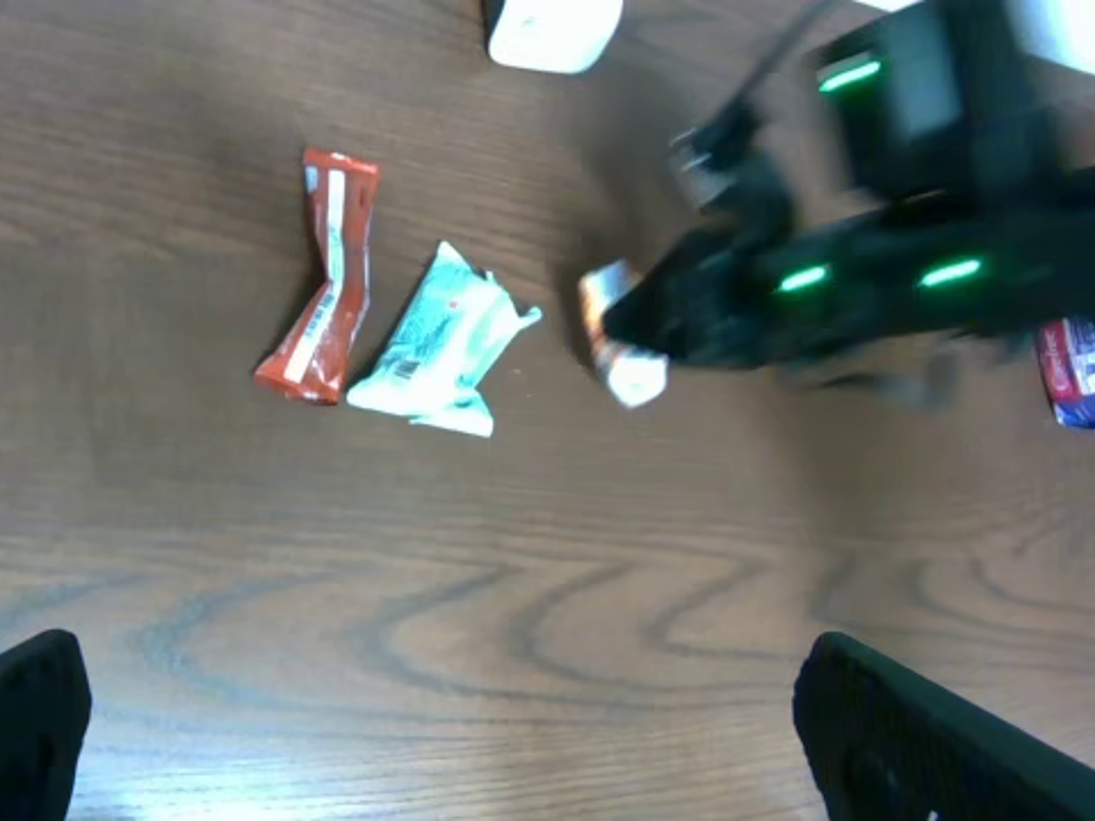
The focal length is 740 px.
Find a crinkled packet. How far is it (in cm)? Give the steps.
Location: (464, 322)
Opposite edges: (413, 423), (498, 286)
Size in pixels = √((498 − 413)² + (423 − 286)²) = 161 px
Physical size ≈ 10.3 cm
Depth = focal length × physical size / size in pixels = 740 × 10.3 / 161 = 47.3 cm
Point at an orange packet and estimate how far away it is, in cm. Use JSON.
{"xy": [306, 366], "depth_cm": 43.1}
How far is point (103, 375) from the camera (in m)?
0.411
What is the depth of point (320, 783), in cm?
40.0
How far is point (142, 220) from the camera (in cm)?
43.8
